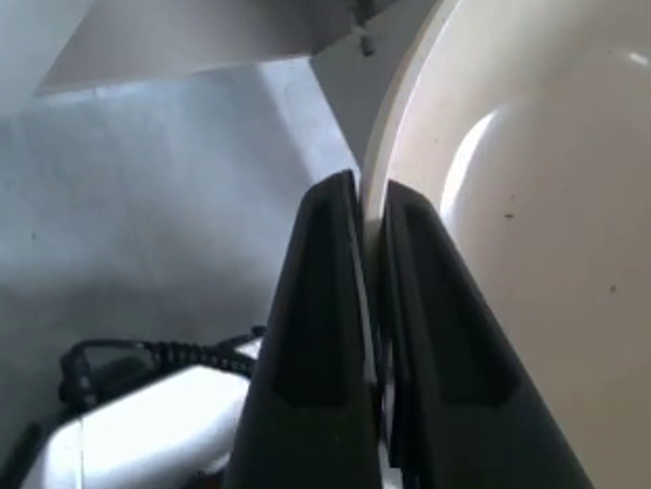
Q1. Nearer to camera: pixel <232, 76>, or pixel <59, 195>?
A1. pixel <59, 195>

Q2. distance from camera to pixel <19, 460>?
A2. 21.3 inches

Q3. Which is farther from the spot the photo was taken from, pixel <213, 84> or pixel <80, 339>?
A3. pixel <213, 84>

Q4. More than 20 inches between the camera and pixel <345, 65>? True or false?
A4. true

